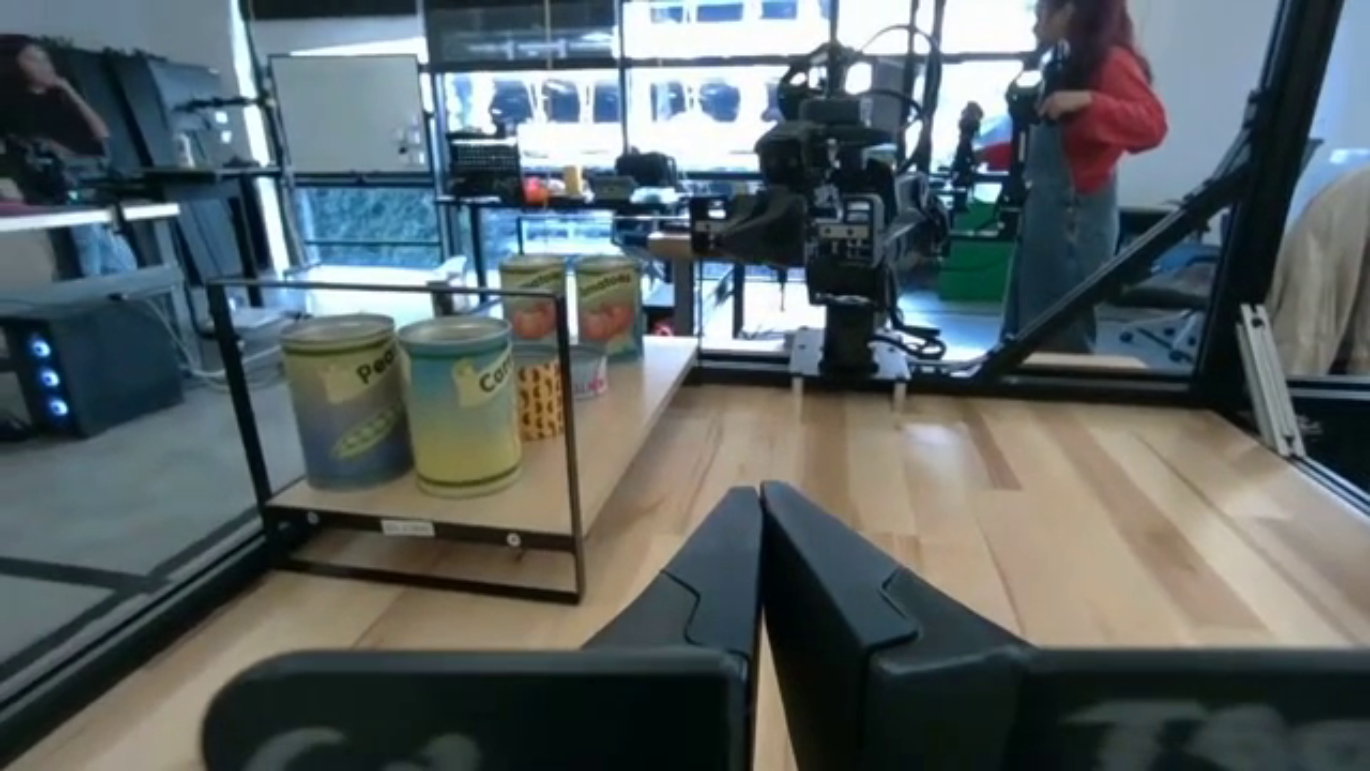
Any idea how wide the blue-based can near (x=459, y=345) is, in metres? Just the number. 0.06
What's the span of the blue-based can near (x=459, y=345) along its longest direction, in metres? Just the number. 0.11
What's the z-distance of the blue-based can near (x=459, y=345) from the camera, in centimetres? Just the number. 40
